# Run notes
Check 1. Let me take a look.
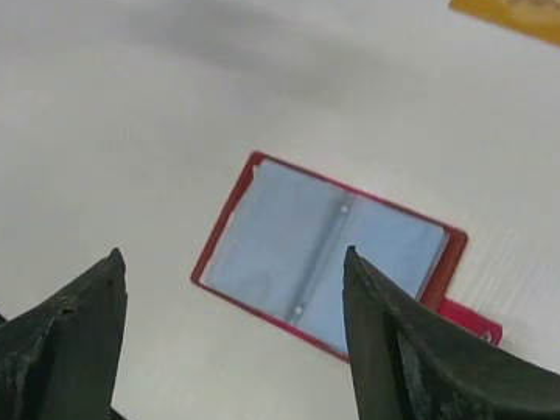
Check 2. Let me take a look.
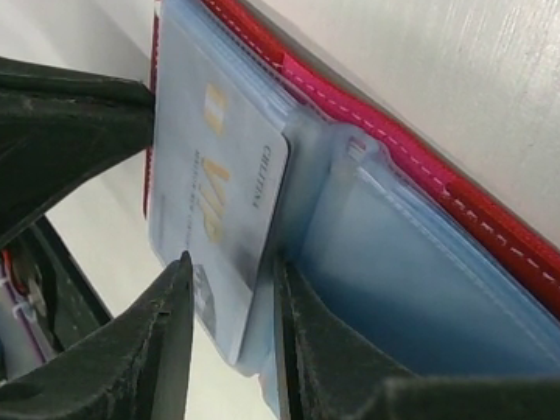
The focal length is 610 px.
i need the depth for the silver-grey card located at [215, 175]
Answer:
about 15.1 centimetres
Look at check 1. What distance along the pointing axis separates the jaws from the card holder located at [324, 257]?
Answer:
about 14.0 centimetres
